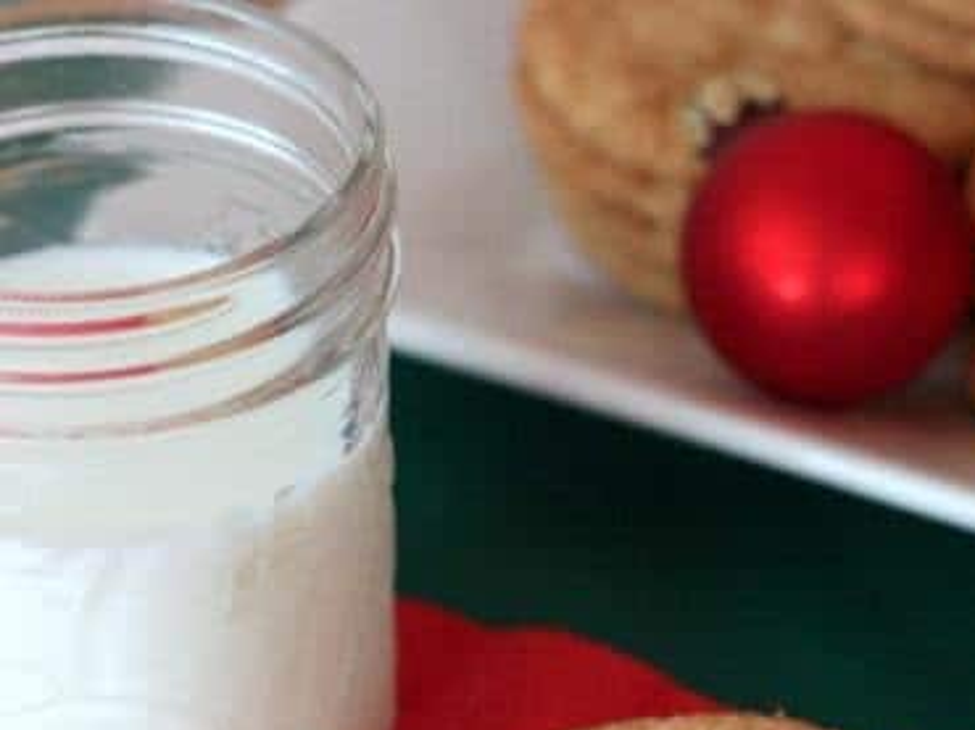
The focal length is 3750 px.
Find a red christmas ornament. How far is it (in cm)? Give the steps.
Position in the image: (828, 256)
Opposite edges: (741, 130), (913, 378)
Size in pixels = sqrt((913 - 741)**2 + (378 - 130)**2) = 302 px
True size ~ 3.9 cm
Distance = focal length * true size / size in pixels = 3750 * 3.9 / 302 = 48.4 cm
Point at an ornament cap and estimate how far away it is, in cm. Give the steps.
Position in the image: (731, 109)
Opposite edges: (689, 135), (776, 83)
Size in pixels = sqrt((776 - 689)**2 + (135 - 83)**2) = 101 px
True size ~ 1.4 cm
Distance = focal length * true size / size in pixels = 3750 * 1.4 / 101 = 52.0 cm
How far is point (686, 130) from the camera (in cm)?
51.1
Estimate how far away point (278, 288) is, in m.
0.408
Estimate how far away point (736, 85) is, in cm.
51.0
